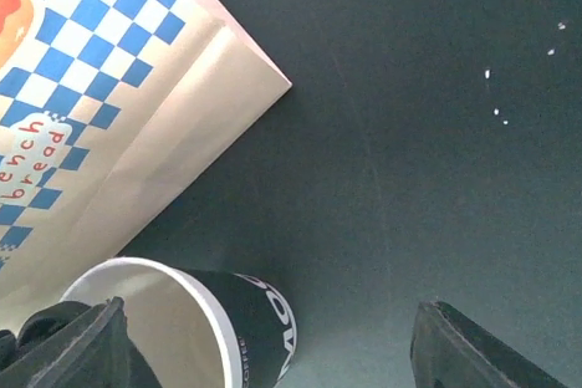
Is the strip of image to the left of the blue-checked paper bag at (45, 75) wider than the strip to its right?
No.
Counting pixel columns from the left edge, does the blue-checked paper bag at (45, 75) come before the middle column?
Yes.
